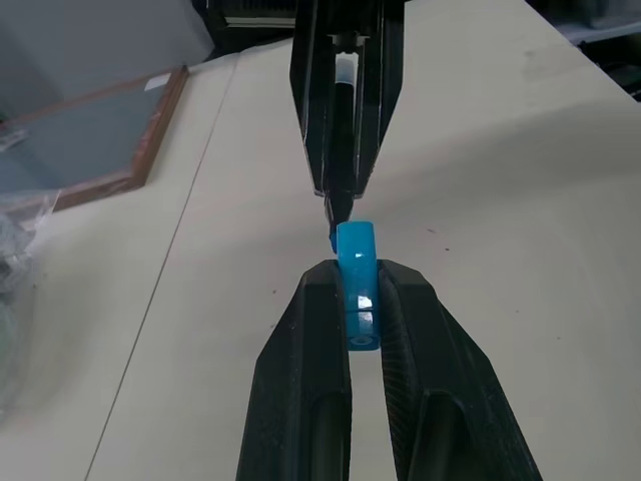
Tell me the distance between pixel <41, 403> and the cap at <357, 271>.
263 mm
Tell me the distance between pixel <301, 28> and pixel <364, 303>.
92 mm
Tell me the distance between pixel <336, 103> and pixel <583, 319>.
166 mm
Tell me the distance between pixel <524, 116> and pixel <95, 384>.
368 mm
